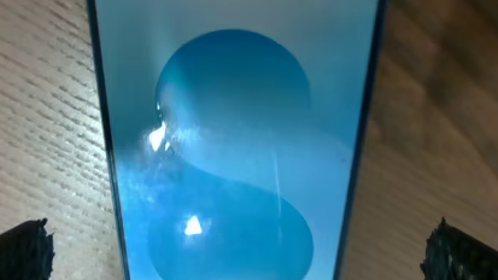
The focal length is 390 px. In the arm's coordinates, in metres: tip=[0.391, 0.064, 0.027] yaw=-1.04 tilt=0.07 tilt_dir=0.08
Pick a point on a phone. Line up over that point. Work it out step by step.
Phone: pixel (233, 118)
Going straight down, the gripper lands at: (235, 183)
Offset right in the picture ≈ -0.001 m
Offset up in the picture ≈ 0.022 m
Picture right, in the arm's axes = (cos(yaw), sin(yaw)) = (cos(-1.04), sin(-1.04)) = (0.506, -0.862)
Picture up, in the arm's axes = (-sin(yaw), cos(yaw)) = (0.862, 0.506)
Move = offset right × picture right + offset up × picture up = -0.001 × (0.506, -0.862) + 0.022 × (0.862, 0.506) = (0.018, 0.012) m
Goal = tip + move = (0.391, 0.064) + (0.018, 0.012) = (0.409, 0.076) m
Length of the move = √(0.018² + 0.012²) = 0.022 m
Lined up already (within 0.02 m)? 0.022 ≥ 0.02, so no
